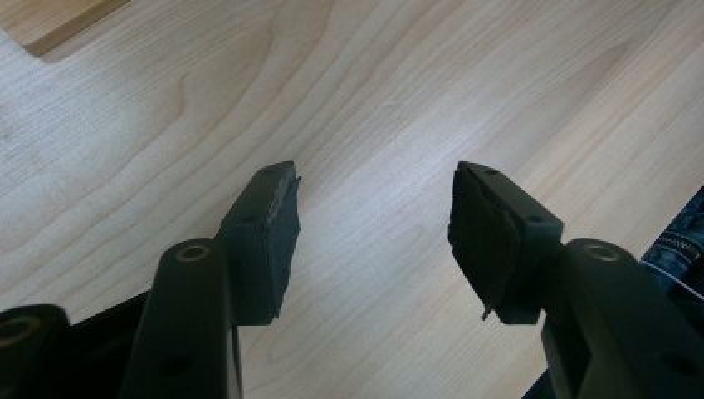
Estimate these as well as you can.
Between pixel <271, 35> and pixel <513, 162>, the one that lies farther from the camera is pixel <513, 162>.
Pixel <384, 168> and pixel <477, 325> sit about 108 mm from each other.
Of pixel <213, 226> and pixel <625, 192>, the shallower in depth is pixel <213, 226>.
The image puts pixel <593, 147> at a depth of 234 mm.
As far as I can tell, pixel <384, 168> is 194 mm from the camera.
